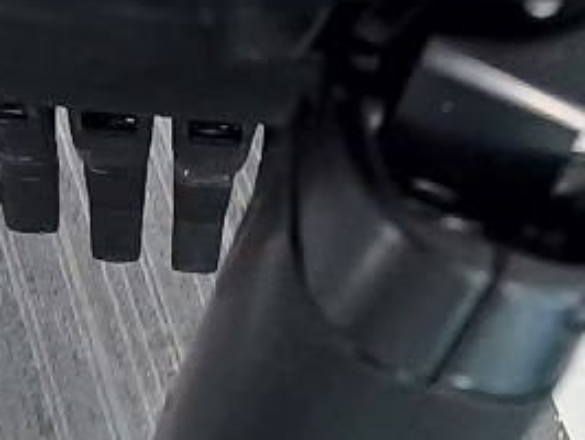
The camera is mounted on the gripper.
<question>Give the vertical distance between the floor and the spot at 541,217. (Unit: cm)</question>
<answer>It's 59.3 centimeters up.</answer>
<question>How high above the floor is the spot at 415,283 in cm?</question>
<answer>It's 59.4 centimeters up.</answer>
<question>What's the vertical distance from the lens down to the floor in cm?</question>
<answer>It's 64.1 centimeters up.</answer>
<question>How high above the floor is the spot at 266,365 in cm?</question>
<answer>Its height is 58.0 centimeters.</answer>
